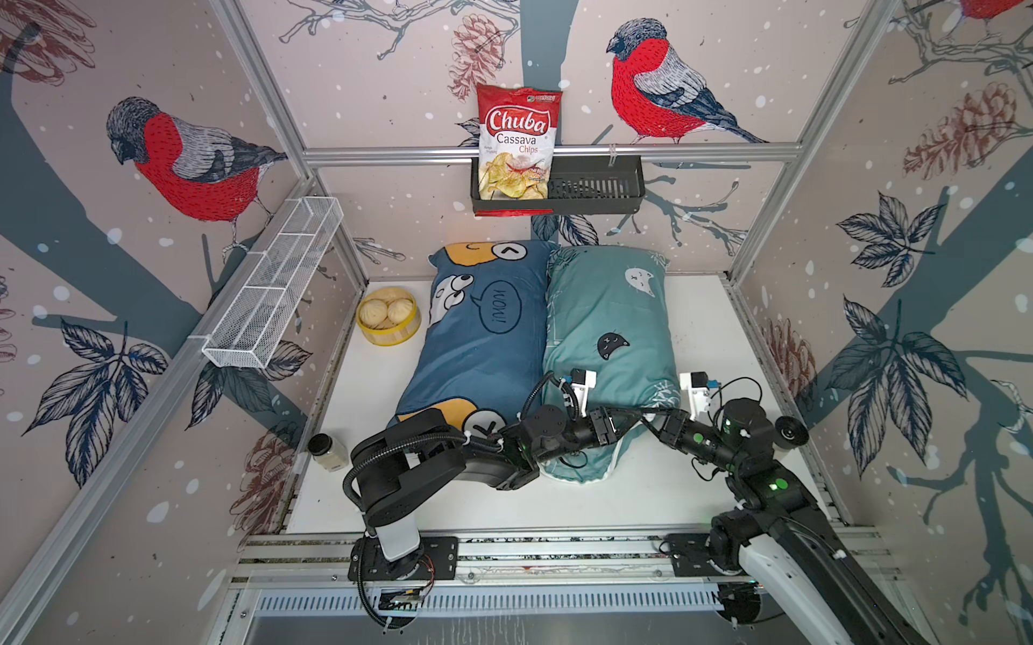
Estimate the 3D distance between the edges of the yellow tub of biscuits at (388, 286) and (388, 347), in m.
0.187
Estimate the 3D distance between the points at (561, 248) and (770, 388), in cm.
67.0
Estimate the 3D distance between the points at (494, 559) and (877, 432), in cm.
78.4
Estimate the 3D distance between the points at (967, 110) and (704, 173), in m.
0.481
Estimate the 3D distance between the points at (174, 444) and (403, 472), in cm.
39.6
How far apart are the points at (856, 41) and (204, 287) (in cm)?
132.3
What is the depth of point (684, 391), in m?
0.712
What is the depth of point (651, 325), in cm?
91.8
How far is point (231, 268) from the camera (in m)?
0.751
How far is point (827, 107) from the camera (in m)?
0.854
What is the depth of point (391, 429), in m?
0.499
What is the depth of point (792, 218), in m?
1.004
